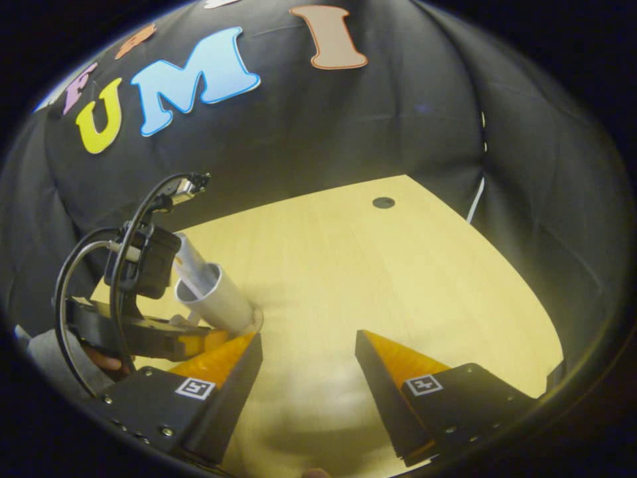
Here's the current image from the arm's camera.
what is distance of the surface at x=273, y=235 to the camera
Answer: Looks like 48.7 centimeters.
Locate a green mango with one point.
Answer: No green mango in view, so I can't say.
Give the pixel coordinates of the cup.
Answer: x=221, y=299
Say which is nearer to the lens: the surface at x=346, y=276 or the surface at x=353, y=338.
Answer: The closer one is the surface at x=353, y=338.
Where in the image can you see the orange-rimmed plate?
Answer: I can't find the orange-rimmed plate in this picture.
